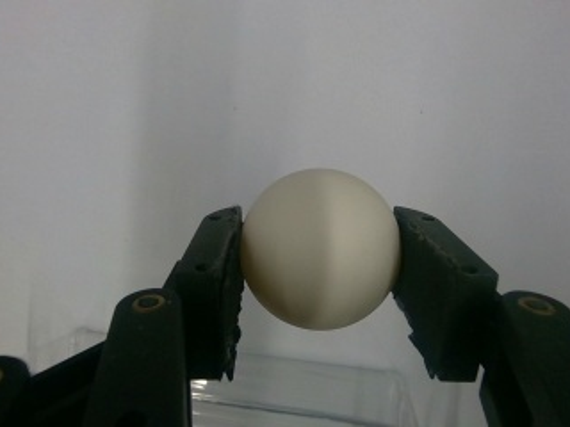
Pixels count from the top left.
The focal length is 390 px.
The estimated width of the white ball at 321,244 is three centimetres.
